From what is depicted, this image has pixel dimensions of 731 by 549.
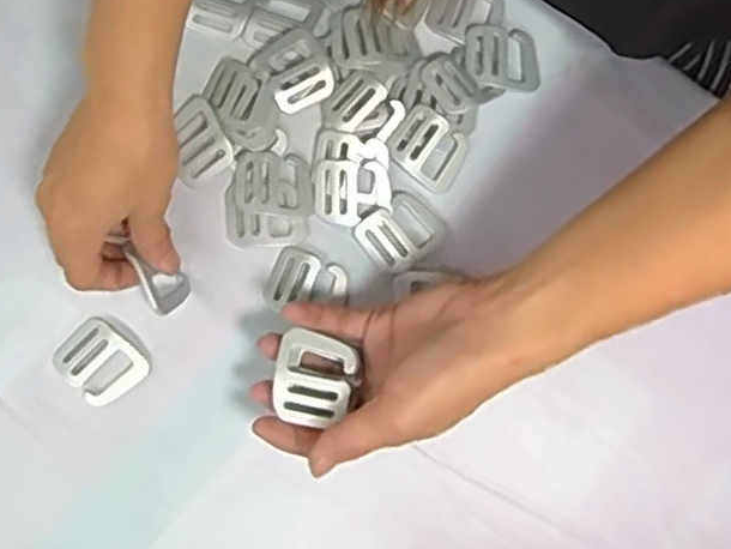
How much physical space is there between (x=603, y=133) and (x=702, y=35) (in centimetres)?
8.4

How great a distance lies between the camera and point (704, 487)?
1.620ft

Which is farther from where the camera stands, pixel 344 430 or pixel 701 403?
pixel 701 403

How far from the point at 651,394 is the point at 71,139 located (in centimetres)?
34.8

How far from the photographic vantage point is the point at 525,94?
0.506 metres

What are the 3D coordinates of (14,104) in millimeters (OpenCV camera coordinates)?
(-222, -108, 516)

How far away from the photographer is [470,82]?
49.8 cm

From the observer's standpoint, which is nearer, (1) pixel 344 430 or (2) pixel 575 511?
(1) pixel 344 430

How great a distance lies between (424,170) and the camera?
0.497 metres

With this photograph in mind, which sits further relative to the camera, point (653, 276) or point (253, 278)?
point (253, 278)

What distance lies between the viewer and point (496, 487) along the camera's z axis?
48.7 cm

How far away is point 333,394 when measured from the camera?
1.408ft

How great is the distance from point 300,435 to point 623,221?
0.191 meters

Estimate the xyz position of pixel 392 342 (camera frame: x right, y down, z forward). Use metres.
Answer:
(0.014, 0.033, 0.432)

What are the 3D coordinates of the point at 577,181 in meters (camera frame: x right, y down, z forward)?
(0.128, -0.057, 0.503)

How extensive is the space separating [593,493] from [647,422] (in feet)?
0.165

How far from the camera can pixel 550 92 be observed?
0.505 metres

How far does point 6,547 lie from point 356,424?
0.748ft

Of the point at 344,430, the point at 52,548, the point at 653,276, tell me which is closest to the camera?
the point at 653,276

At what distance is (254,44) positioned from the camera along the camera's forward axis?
510 mm

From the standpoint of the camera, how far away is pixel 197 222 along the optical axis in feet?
1.622

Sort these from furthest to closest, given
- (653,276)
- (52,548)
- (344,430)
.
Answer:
(52,548), (344,430), (653,276)

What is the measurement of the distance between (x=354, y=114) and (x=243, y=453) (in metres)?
0.206
